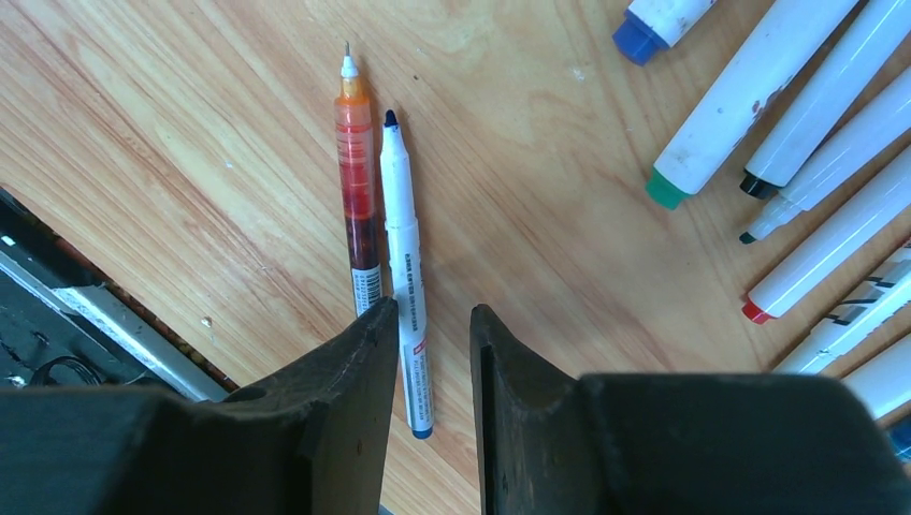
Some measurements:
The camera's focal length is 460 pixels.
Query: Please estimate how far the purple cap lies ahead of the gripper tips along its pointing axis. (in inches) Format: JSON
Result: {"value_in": 0.7}
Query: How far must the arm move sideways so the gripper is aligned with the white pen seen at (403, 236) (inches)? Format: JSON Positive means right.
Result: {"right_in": -0.3}
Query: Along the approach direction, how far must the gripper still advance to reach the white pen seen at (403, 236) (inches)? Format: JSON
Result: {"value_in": 0.4}
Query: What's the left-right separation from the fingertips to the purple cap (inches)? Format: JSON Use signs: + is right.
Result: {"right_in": 1.8}
